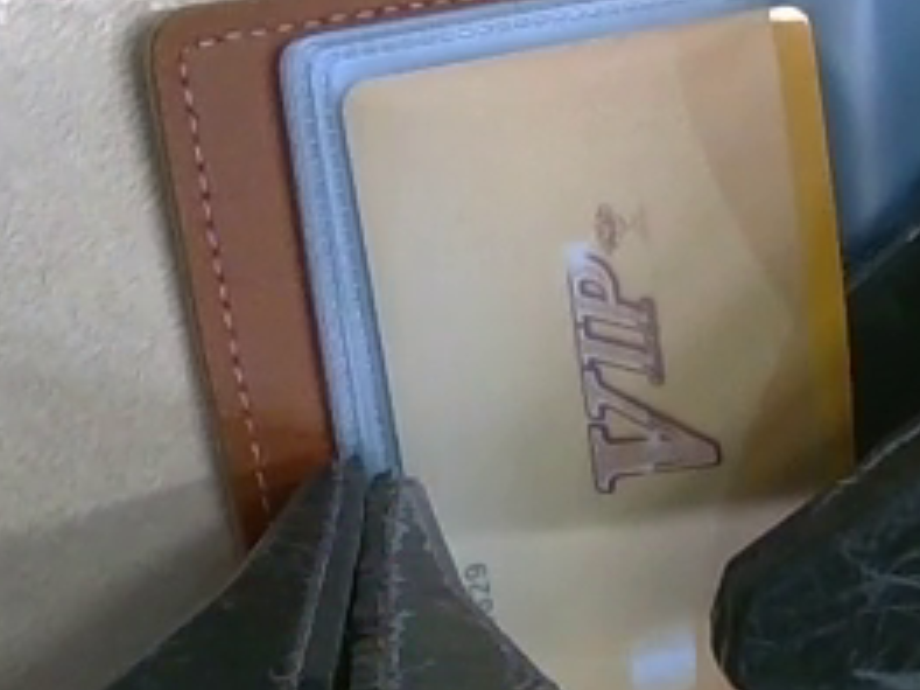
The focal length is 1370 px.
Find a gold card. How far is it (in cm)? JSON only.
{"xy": [599, 218], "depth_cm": 14.6}
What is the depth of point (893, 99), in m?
0.16
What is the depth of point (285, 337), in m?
0.14
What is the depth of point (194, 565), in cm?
14.5
